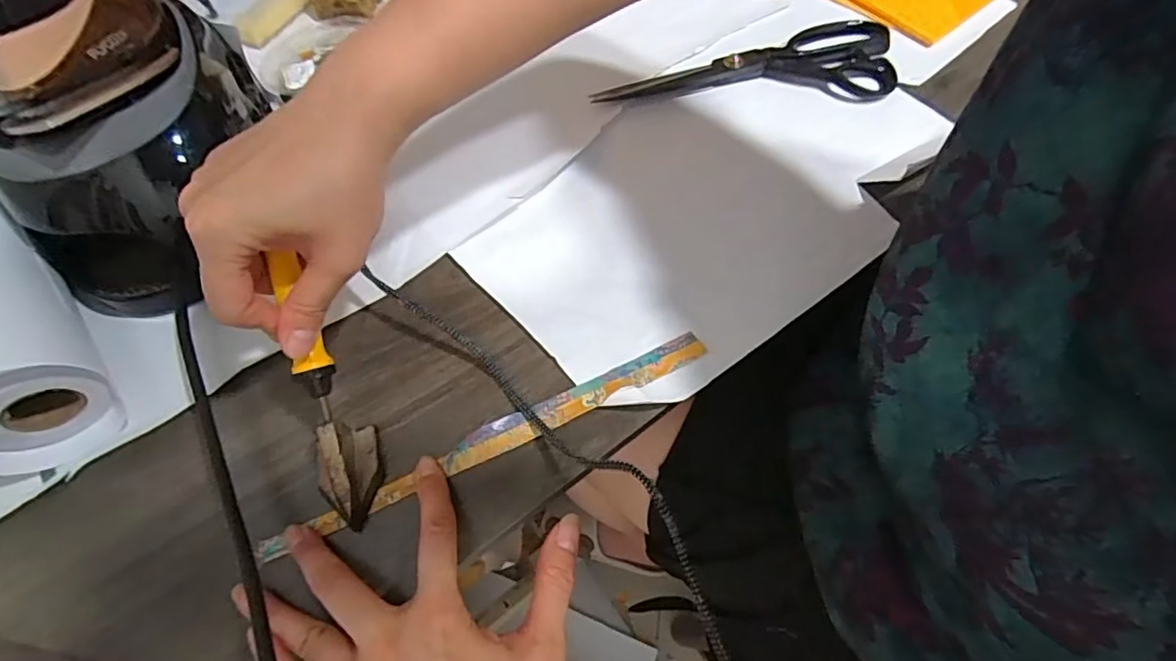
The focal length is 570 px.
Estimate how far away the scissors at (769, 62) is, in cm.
45.2
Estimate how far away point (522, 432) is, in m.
0.332
